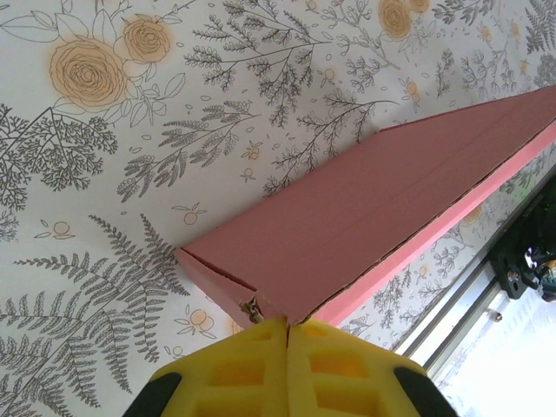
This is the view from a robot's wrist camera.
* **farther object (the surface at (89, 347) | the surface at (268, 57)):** surface at (268, 57)
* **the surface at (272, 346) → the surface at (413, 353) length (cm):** 30
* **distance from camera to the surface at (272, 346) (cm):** 7
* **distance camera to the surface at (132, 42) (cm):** 21
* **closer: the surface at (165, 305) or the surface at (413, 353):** surface at (165, 305)
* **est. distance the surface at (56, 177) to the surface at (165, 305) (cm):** 10
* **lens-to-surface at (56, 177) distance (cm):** 19
